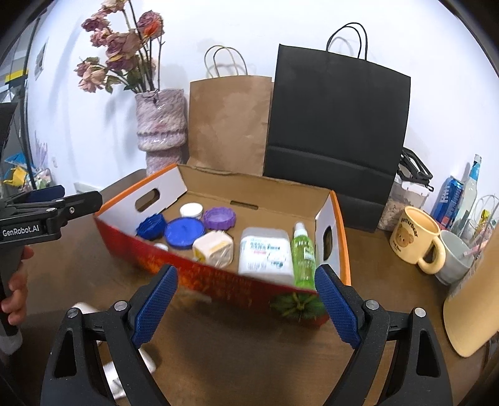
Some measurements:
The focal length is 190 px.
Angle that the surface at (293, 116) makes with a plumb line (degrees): 3 deg
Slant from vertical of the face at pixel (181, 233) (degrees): 88 deg
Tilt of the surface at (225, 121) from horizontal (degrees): 80 deg
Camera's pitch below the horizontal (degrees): 30 deg
